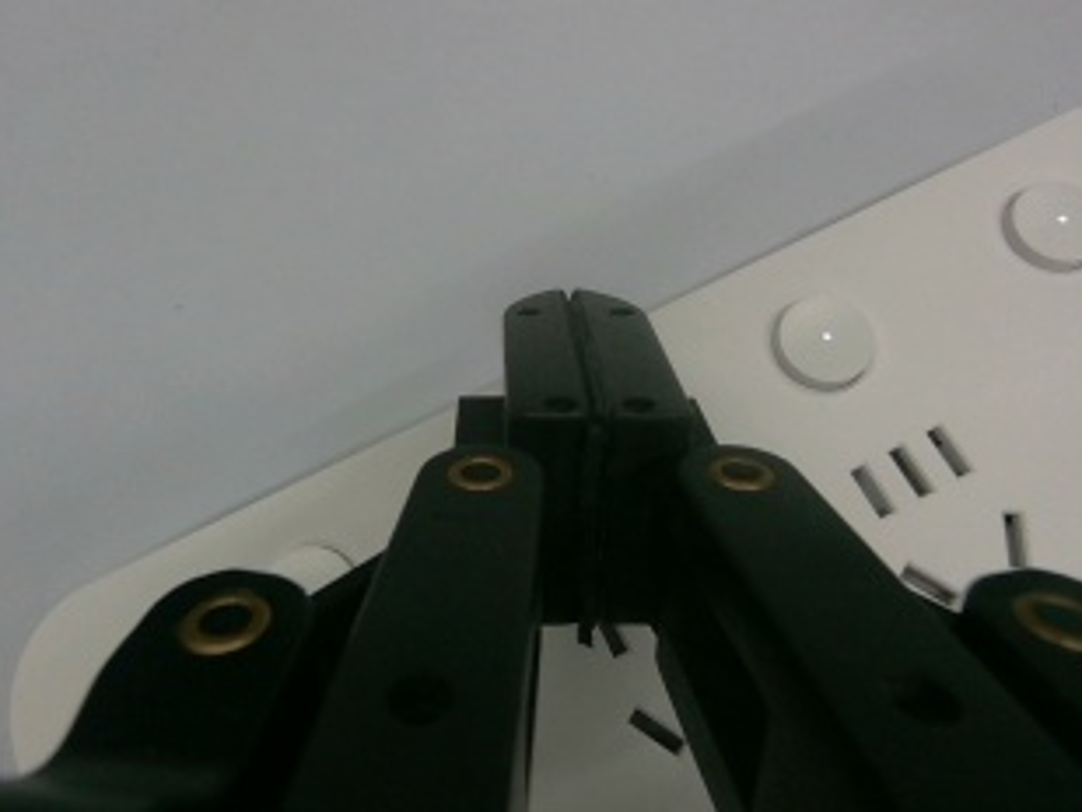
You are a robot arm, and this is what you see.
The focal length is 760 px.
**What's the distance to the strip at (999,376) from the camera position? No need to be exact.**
The depth is 11 centimeters.

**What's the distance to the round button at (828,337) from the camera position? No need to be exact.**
The depth is 11 centimeters.

